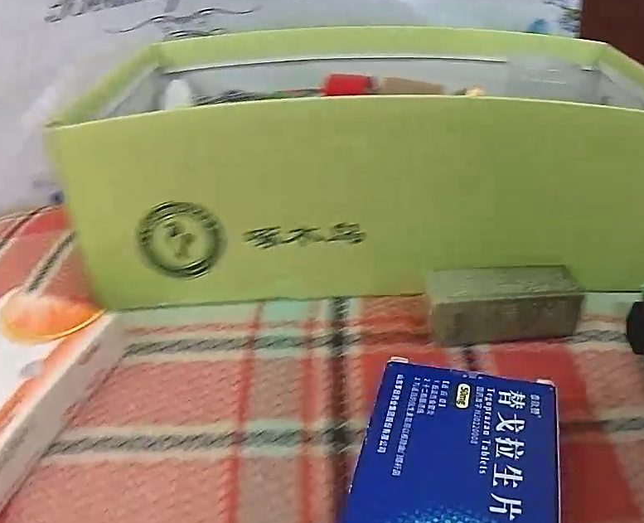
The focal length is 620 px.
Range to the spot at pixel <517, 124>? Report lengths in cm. 21.7 centimeters
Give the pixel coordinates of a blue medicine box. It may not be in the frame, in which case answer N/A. <454, 495>
